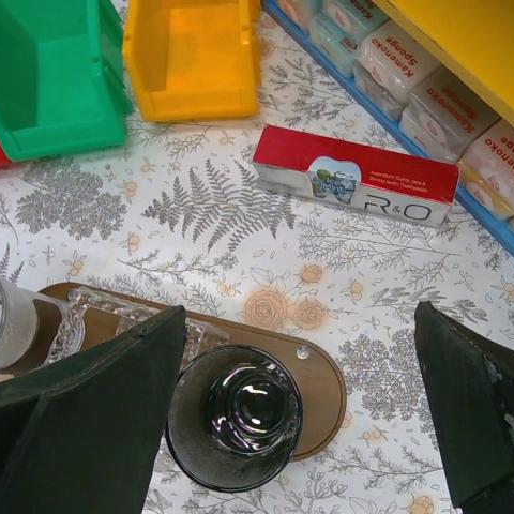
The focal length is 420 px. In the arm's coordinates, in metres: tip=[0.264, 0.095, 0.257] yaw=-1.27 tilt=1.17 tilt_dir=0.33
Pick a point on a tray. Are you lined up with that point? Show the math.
Tray: pixel (319, 377)
Spot straight below the gripper: (317, 359)
Error right in the picture ≈ 0.002 m
Error up in the picture ≈ -0.014 m
Picture right, in the arm's axes = (cos(yaw), sin(yaw)) = (cos(-1.27), sin(-1.27)) = (0.296, -0.955)
Picture up, in the arm's axes = (-sin(yaw), cos(yaw)) = (0.955, 0.296)
Move = error right × picture right + error up × picture up = 0.002 × (0.296, -0.955) + (-0.014) × (0.955, 0.296) = (-0.013, -0.006) m
Goal = tip + move = (0.264, 0.095) + (-0.013, -0.006) = (0.251, 0.089) m
Distance to move = √((-0.013)² + (-0.006)²) = 0.014 m
Lined up (within 0.02 m)? 0.014 < 0.02, so yes
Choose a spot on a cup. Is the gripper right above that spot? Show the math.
Cup: pixel (233, 412)
Spot straight below the gripper: (317, 359)
Error right in the picture ≈ -0.055 m
Error up in the picture ≈ -0.040 m
Picture right, in the arm's axes = (cos(yaw), sin(yaw)) = (cos(-1.27), sin(-1.27)) = (0.296, -0.955)
Picture up, in the arm's axes = (-sin(yaw), cos(yaw)) = (0.955, 0.296)
Move = error right × picture right + error up × picture up = -0.055 × (0.296, -0.955) + (-0.040) × (0.955, 0.296) = (-0.054, 0.041) m
Goal = tip + move = (0.264, 0.095) + (-0.054, 0.041) = (0.210, 0.136) m
Distance to move = √((-0.054)² + 0.041²) = 0.068 m
Lined up (within 0.02 m)? 0.068 ≥ 0.02, so no
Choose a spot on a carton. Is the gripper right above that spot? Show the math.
Carton: pixel (357, 177)
Spot straight below the gripper: (317, 359)
Error right in the picture ≈ 0.037 m
Error up in the picture ≈ 0.158 m
Picture right, in the arm's axes = (cos(yaw), sin(yaw)) = (cos(-1.27), sin(-1.27)) = (0.296, -0.955)
Picture up, in the arm's axes = (-sin(yaw), cos(yaw)) = (0.955, 0.296)
Move = error right × picture right + error up × picture up = 0.037 × (0.296, -0.955) + 0.158 × (0.955, 0.296) = (0.162, 0.011) m
Goal = tip + move = (0.264, 0.095) + (0.162, 0.011) = (0.426, 0.106) m
Distance to move = √(0.162² + 0.011²) = 0.162 m
Lined up (within 0.02 m)? 0.162 ≥ 0.02, so no
